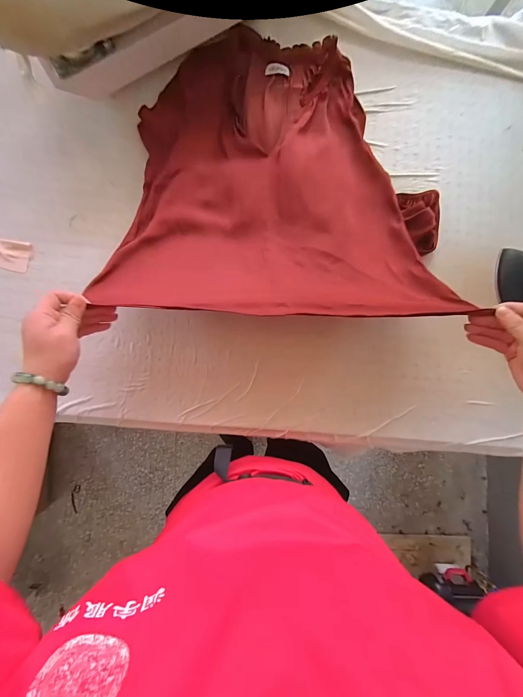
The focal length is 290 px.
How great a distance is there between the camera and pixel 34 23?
410 millimetres

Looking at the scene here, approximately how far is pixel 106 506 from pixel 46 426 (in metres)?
1.31

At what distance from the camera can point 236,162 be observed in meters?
0.56

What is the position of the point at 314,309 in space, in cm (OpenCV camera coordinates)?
(7.8, -5.7, 42.8)

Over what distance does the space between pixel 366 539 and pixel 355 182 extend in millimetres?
570

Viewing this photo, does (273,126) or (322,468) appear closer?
(273,126)

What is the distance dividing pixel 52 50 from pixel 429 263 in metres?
0.72

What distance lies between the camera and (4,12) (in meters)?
0.40

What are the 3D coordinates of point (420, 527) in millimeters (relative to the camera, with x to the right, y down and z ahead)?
(788, 892, 1444)

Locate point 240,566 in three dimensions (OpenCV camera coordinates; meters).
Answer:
(-0.016, 0.173, 0.231)

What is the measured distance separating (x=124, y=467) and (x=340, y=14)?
1.70 m

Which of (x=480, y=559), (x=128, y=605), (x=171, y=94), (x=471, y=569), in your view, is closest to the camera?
(x=128, y=605)

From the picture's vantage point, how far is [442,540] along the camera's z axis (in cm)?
139.2

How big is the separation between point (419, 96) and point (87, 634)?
3.034 feet

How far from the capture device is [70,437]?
1388 mm

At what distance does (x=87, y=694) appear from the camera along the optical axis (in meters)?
0.16

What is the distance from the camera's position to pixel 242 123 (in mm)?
563

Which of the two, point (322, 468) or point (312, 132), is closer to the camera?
point (312, 132)

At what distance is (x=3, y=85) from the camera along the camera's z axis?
1.869ft

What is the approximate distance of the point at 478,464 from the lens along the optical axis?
1.51m

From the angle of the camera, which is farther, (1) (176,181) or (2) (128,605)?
(1) (176,181)

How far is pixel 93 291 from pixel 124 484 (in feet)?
4.21

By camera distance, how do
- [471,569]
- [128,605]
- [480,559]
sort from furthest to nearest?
[480,559], [471,569], [128,605]
